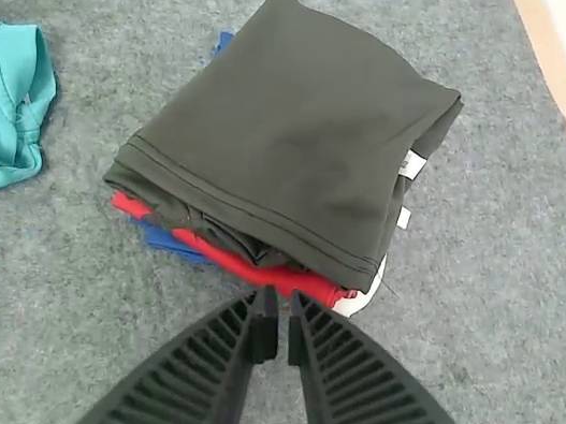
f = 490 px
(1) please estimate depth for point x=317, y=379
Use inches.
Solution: approx. 3.8 inches
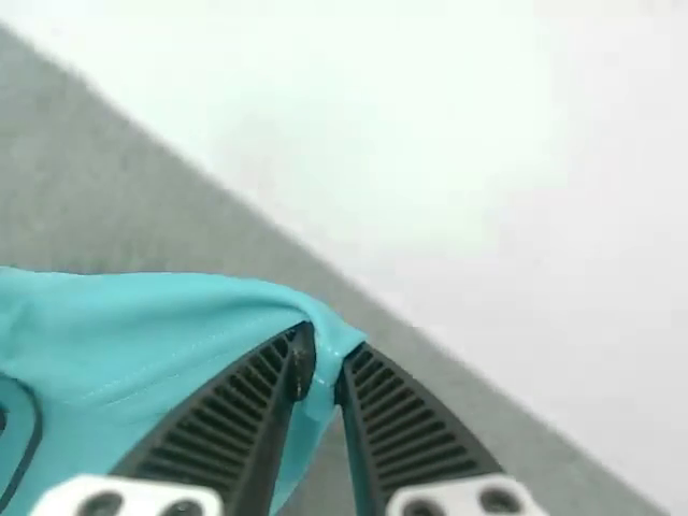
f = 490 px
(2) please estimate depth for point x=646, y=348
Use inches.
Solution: approx. 16.4 inches
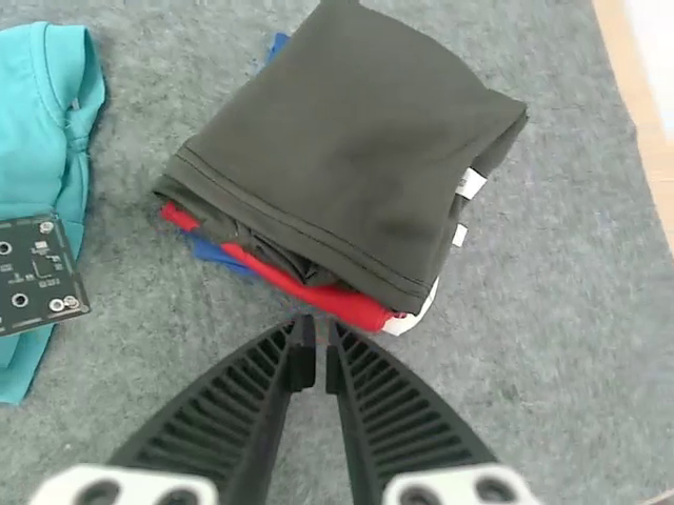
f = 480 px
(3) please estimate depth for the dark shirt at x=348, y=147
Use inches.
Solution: approx. 10.4 inches
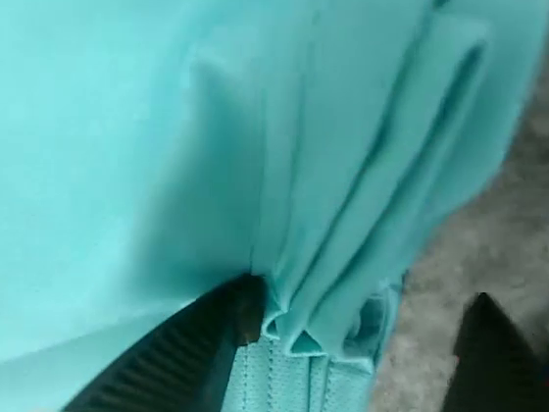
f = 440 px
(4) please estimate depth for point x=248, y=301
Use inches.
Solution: approx. 4.7 inches
